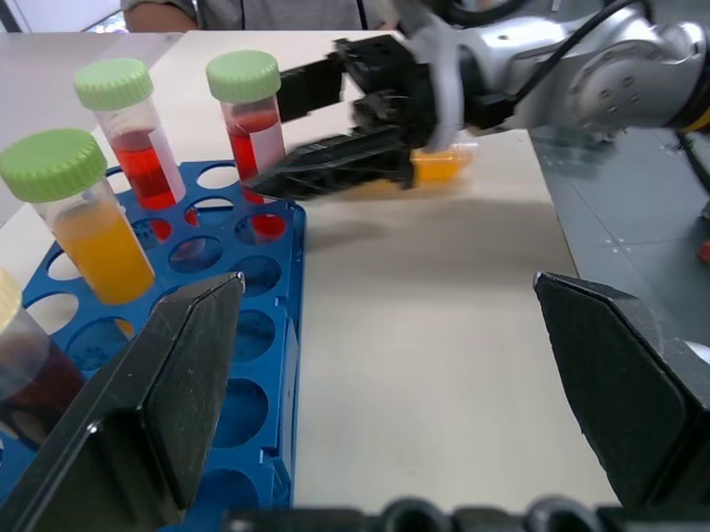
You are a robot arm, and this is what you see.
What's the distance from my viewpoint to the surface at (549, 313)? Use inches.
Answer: 3.8 inches
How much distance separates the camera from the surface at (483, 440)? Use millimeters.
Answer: 201 millimeters
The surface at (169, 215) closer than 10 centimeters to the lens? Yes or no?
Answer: no
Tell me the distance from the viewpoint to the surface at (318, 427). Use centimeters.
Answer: 20.8 centimeters
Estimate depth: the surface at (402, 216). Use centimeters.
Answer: 31.2 centimeters
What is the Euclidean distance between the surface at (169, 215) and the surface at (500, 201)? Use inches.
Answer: 8.9 inches
